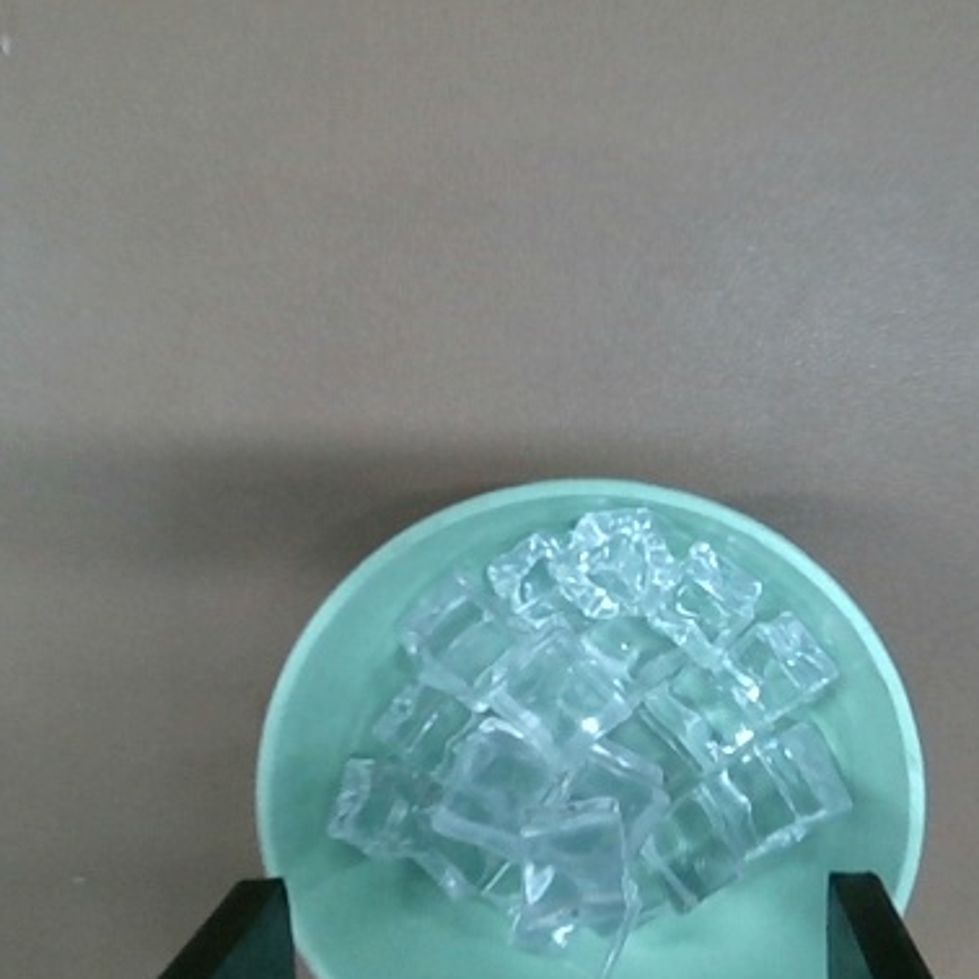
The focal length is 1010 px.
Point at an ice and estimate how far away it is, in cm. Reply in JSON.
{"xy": [615, 565], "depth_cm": 21.5}
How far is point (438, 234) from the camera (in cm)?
23.6
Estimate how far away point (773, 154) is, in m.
0.232
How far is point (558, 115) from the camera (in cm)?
23.2
